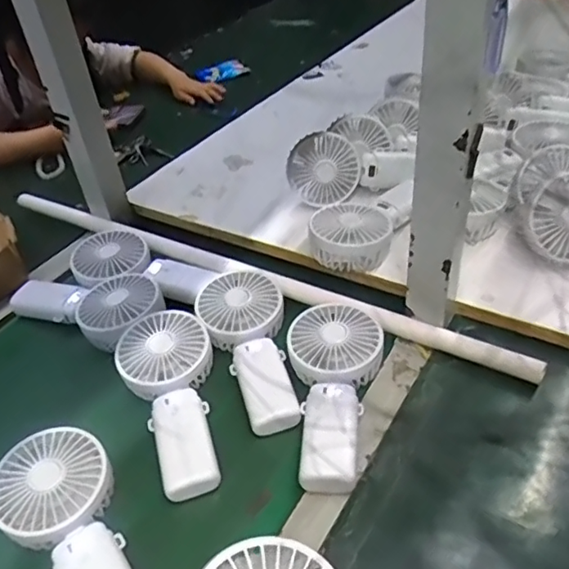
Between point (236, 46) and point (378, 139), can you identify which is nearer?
point (378, 139)

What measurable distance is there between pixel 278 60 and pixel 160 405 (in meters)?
0.855

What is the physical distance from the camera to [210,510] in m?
0.453

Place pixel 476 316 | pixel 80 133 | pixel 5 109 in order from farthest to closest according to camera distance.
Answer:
pixel 5 109 → pixel 80 133 → pixel 476 316

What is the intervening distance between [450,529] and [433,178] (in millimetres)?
270

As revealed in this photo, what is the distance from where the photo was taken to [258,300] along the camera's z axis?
1.863 ft

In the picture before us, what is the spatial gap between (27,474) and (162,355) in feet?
0.476

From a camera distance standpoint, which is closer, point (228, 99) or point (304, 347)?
point (304, 347)

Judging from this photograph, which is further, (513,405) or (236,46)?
(236,46)

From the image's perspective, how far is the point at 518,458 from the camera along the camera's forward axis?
45.3cm

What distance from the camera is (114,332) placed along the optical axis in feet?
1.841

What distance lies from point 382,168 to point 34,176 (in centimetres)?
53.6

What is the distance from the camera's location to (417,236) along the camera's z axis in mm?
490

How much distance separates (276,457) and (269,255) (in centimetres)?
25.6

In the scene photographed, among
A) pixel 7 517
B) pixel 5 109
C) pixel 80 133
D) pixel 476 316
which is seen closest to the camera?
pixel 7 517

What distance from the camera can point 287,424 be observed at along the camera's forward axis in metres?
0.480

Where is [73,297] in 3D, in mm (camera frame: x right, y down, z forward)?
(-227, 15, 611)

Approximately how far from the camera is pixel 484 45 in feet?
1.202

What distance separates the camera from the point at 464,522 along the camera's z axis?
434 mm

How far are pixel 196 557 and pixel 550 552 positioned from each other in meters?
0.261

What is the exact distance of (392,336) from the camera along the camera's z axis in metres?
0.528

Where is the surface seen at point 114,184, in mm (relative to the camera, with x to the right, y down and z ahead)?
(-212, -125, 711)

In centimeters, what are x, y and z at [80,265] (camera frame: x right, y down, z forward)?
(-22.8, -2.1, 63.4)
